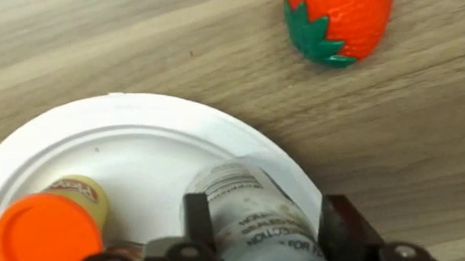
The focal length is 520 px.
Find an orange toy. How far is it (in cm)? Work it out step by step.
Position in the image: (344, 10)
Edge pixels: (284, 13), (390, 13)
Apparent size = 390 - 284 = 106 px
Real size ≈ 4.4 cm
Distance = focal length × real size / apparent size = 520 × 4.4 / 106 = 21.6 cm
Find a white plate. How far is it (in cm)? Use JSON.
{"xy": [143, 111], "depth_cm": 25.4}
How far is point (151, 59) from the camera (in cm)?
26.7
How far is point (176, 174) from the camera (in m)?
0.281
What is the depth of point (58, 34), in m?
0.269
